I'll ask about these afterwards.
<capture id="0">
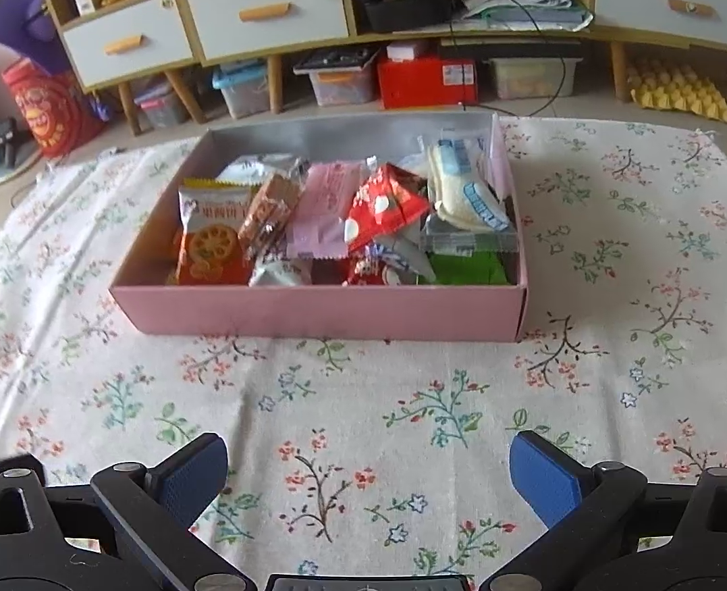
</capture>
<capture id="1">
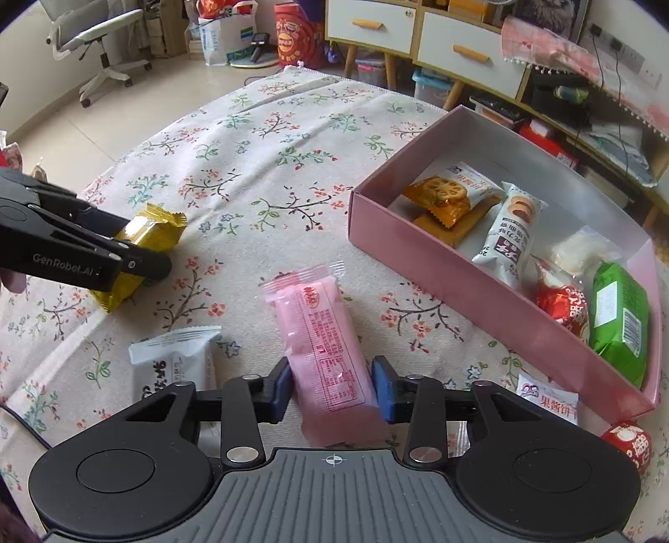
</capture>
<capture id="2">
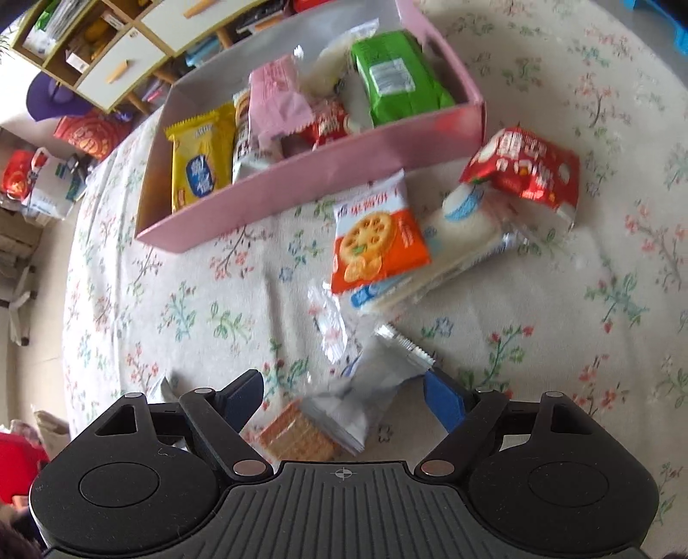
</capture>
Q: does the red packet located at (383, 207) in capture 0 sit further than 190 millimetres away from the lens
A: Yes.
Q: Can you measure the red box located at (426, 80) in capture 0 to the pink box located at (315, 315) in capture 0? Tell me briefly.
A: Around 966 millimetres, point to point.
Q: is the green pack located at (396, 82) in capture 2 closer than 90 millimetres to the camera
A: No.
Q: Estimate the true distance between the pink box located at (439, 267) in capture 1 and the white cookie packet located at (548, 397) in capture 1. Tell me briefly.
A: About 104 millimetres.
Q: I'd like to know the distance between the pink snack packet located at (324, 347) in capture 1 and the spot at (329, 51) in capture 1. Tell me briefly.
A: Best guess: 1360 millimetres.
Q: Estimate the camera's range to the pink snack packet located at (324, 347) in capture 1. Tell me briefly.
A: About 130 millimetres from the camera.
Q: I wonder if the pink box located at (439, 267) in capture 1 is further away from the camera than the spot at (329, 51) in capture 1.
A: No.
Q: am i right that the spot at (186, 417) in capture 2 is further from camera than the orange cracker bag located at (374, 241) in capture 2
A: No.
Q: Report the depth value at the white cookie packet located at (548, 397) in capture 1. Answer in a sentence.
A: I'd estimate 145 millimetres.
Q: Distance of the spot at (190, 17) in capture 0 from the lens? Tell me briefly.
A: Close to 1017 millimetres.
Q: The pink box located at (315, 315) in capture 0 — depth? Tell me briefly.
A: Close to 284 millimetres.
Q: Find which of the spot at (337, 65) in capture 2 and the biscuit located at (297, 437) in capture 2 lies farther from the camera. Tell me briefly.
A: The spot at (337, 65) in capture 2, by depth.
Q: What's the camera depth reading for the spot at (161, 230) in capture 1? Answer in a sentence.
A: It's about 186 millimetres away.
